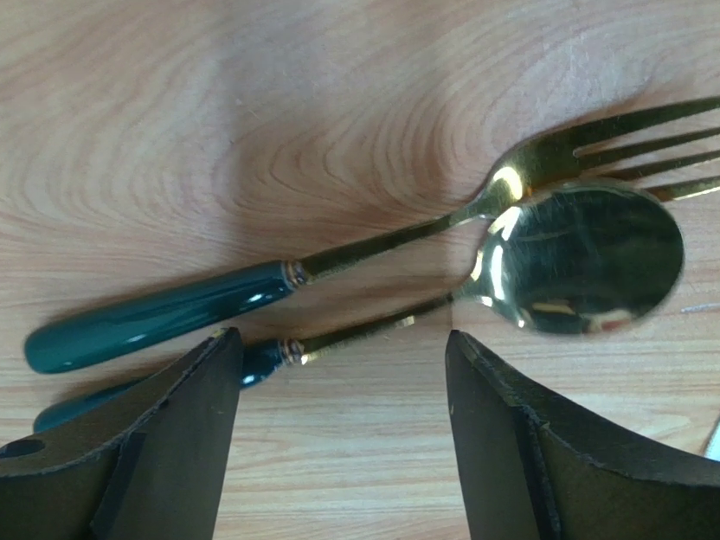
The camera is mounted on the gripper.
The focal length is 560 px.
Judging by eye, the spoon at <564, 262> is 12.4 cm from the camera.
Going straight from the surface at <532, 111> to the fork at <408, 235> covers 4.2 cm.
The 3D distance between the surface at <622, 253> and the spoon at <564, 262> comes to 1.2 cm.
Checking the surface at <213, 300> against the surface at <622, 253>, the farther from the camera turns out to be the surface at <213, 300>.
The camera is separated from the surface at <532, 111> by 13.5 cm.
The z-distance from the camera to the surface at <222, 24> is 13.1 cm.
